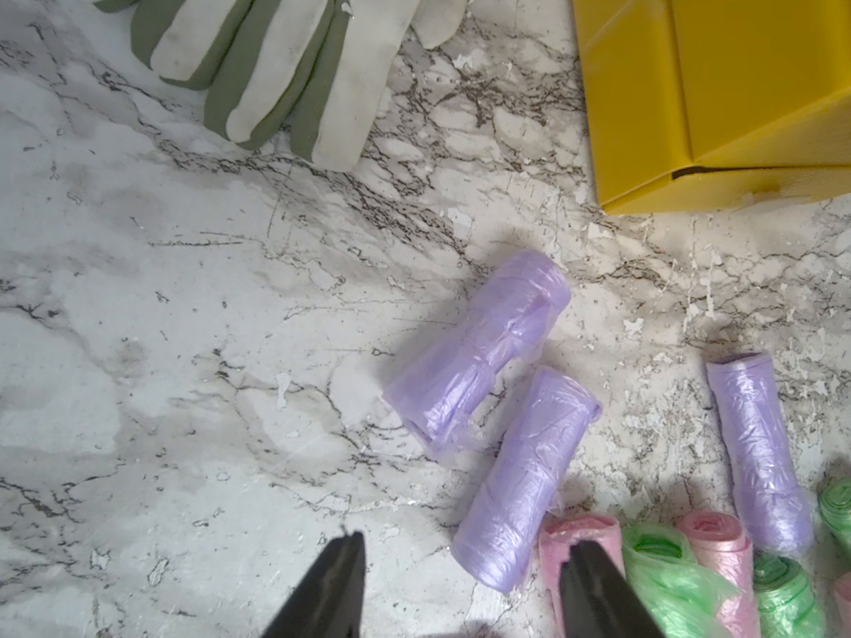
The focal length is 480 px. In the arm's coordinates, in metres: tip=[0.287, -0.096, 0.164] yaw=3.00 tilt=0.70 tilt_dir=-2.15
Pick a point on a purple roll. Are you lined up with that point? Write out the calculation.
Purple roll: at (529, 481)
Spot straight below the gripper: (358, 444)
Gap right in the image ≈ 0.077 m
Gap up in the image ≈ -0.014 m
Image right, in the arm's axes = (cos(yaw), sin(yaw)) = (cos(3.00), sin(3.00)) = (-0.990, 0.141)
Image up, in the arm's axes = (-sin(yaw), cos(yaw)) = (-0.141, -0.990)
Move = gap right × image right + gap up × image up = 0.077 × (-0.990, 0.141) + (-0.014) × (-0.141, -0.990) = (-0.074, 0.025) m
Goal = tip + move = (0.287, -0.096) + (-0.074, 0.025) = (0.213, -0.071) m
Length of the move = √((-0.074)² + 0.025²) = 0.078 m
Lined up (within 0.02 m)? 0.078 ≥ 0.02, so no
